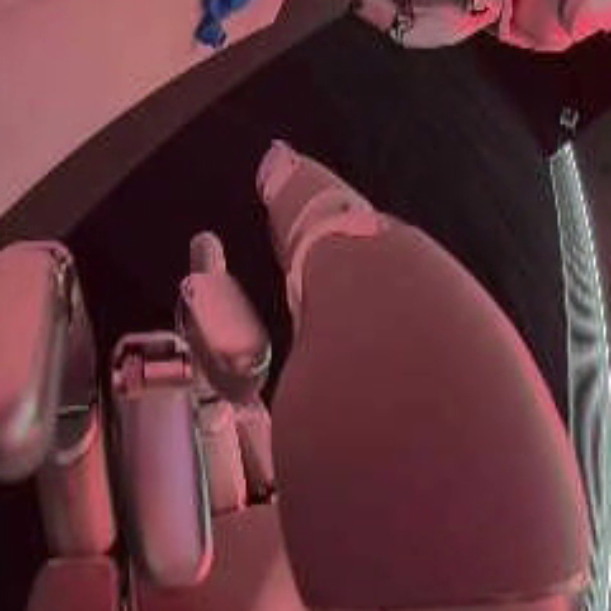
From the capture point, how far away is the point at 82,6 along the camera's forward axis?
12.2cm

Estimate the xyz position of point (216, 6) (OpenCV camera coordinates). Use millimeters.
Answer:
(-68, -183, 217)

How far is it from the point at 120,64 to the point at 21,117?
3.01 inches

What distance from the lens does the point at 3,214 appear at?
0.525ft

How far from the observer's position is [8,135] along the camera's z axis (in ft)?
0.423

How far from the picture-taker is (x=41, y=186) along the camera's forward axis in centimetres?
18.6

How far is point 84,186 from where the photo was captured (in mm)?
244

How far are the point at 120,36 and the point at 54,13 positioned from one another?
61 mm

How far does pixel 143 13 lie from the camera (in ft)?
0.555

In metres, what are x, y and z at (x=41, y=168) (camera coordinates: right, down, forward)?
(-0.169, -0.070, 0.173)

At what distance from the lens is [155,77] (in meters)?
0.233

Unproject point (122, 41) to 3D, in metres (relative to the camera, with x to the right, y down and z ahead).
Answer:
(-0.114, -0.132, 0.171)

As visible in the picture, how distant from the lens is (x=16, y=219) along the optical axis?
0.178 metres

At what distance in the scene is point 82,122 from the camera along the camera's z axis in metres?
0.185
